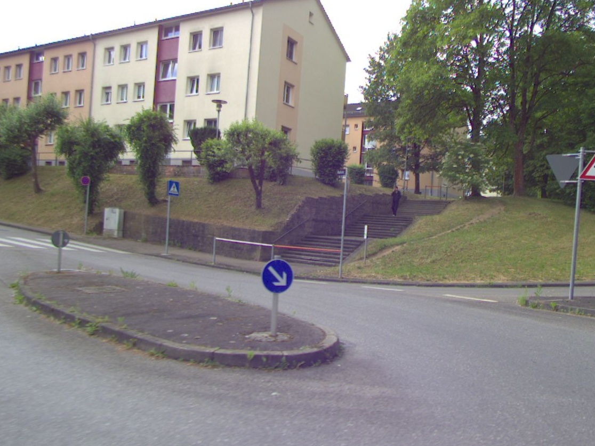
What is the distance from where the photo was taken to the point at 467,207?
3050cm

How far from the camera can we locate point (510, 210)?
2939 cm

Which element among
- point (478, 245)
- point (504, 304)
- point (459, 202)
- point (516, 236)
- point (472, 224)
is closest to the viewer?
point (504, 304)

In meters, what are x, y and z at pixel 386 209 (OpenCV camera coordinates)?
(5.66, -0.81, 32.58)

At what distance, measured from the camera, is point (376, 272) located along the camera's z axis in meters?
18.9

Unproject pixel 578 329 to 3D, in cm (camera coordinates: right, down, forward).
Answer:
(447, 161, 826)

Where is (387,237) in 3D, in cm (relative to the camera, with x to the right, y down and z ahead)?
(419, 63, 2381)

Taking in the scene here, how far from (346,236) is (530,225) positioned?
9624mm

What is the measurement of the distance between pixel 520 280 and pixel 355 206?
39.8 ft

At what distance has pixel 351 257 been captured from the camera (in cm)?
2174

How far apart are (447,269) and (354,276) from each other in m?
3.51

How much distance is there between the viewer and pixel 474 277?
60.3 feet

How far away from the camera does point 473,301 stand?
11637 mm

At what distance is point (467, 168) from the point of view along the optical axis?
104ft

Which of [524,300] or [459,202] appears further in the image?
[459,202]

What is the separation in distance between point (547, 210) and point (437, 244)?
10582mm

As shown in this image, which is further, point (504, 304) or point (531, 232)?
point (531, 232)

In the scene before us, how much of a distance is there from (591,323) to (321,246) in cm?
1495

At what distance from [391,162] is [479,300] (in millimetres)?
43666

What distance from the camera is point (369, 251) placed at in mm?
22020

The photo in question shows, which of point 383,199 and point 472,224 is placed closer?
point 472,224

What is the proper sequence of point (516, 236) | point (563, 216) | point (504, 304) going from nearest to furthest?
point (504, 304), point (516, 236), point (563, 216)

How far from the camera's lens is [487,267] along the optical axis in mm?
19501
